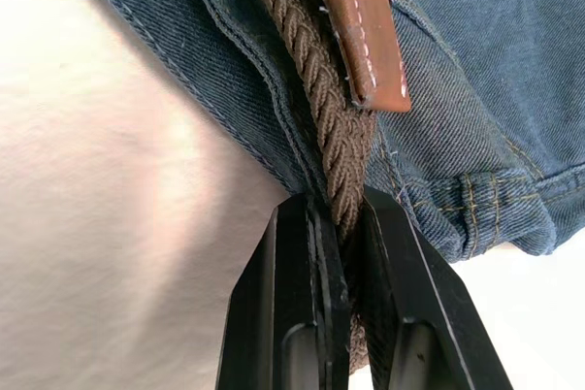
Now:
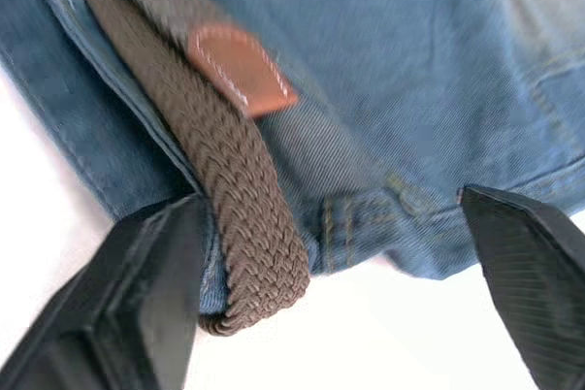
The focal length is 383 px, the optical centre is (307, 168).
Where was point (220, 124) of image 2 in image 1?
moved
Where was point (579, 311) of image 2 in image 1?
on the gripper
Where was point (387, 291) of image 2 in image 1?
hidden
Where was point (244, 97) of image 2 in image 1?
moved
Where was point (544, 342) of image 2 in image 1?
on the gripper
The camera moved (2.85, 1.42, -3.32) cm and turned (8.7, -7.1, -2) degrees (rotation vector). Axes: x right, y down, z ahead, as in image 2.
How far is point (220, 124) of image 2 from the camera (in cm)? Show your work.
In image 1: it moved, so can't triangulate
Depth: about 10.0 cm
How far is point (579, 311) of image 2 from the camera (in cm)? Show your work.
In image 1: it moves with the camera, so can't triangulate
Depth: about 6.1 cm
